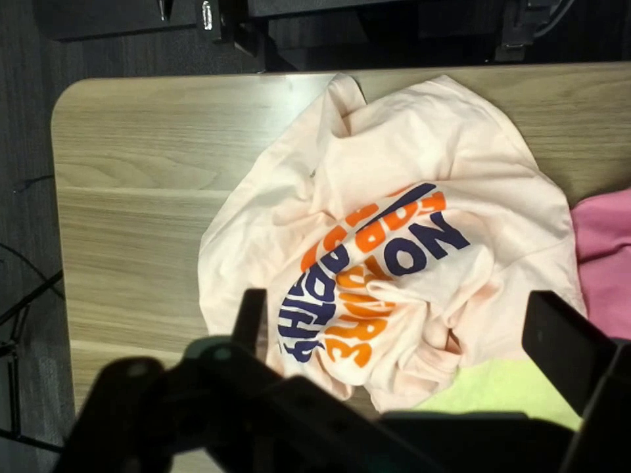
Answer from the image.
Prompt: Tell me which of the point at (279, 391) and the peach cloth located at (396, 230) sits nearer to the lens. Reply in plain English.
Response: Should be the point at (279, 391).

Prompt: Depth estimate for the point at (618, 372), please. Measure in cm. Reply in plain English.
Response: Looks like 10.4 cm.

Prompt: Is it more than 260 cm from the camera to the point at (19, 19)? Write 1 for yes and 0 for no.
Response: 0

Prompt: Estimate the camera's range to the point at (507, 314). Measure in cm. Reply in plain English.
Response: Close to 36.1 cm.

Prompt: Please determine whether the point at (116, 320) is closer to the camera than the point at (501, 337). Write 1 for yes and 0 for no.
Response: 0

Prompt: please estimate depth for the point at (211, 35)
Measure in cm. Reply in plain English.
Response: It's about 35.3 cm away.

